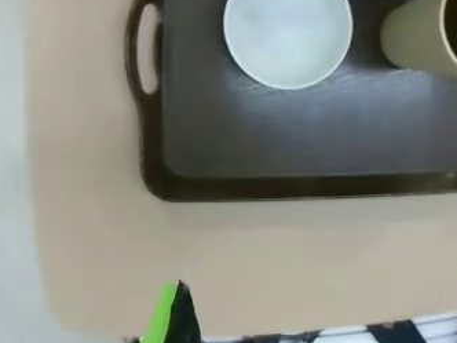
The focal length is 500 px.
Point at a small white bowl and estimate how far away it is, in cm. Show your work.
Location: (289, 13)
Edge pixels: (223, 24), (351, 24)
Size in pixels = 351 - 223 = 128 px
True size ≈ 12.7 cm
Depth = focal length · true size / size in pixels = 500 · 12.7 / 128 = 49.6 cm
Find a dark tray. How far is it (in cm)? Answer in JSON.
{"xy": [380, 130], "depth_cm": 54.0}
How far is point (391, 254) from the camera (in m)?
0.559
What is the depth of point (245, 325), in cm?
51.1
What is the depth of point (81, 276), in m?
0.455
